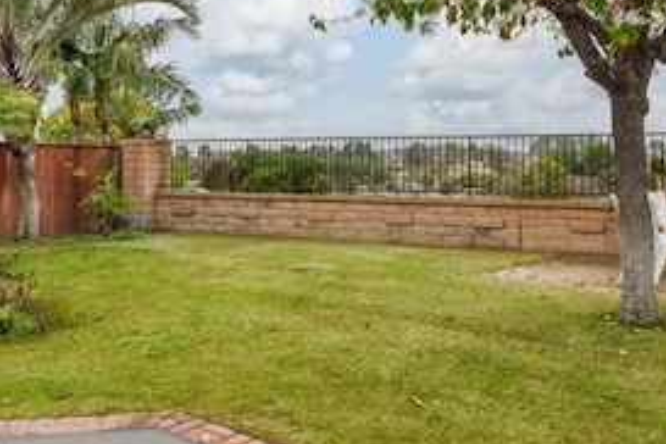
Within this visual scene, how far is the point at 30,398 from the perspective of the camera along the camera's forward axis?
4.35m

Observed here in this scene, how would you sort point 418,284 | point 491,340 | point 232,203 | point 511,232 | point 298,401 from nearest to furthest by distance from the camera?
point 298,401 < point 491,340 < point 418,284 < point 511,232 < point 232,203

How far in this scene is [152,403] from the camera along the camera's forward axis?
4203mm

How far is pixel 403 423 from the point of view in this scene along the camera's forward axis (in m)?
3.73

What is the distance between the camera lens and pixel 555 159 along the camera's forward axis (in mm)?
10258

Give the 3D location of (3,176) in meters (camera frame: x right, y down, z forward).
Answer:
(-5.13, -0.69, 12.97)

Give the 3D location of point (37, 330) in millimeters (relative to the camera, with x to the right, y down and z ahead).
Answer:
(-2199, 831, 6134)

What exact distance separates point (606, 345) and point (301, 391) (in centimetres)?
217

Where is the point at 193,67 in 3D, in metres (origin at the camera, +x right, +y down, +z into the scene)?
(-2.91, -3.31, 17.22)

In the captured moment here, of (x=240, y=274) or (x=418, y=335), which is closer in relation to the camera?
(x=418, y=335)

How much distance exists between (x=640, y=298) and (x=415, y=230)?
615 cm

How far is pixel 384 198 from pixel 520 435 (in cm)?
856

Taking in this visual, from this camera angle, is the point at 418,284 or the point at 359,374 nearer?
the point at 359,374

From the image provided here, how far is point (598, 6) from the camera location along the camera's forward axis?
4.28 metres

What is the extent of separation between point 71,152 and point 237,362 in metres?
10.1

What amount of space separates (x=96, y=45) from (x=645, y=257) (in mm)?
11863

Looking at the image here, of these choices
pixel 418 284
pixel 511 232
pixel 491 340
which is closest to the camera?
pixel 491 340

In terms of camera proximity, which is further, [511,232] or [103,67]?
[103,67]

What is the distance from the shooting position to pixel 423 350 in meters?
5.07

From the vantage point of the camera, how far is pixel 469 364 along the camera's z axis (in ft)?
15.4

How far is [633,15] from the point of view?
425 centimetres

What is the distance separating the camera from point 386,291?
7342 millimetres

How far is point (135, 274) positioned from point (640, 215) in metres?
5.60
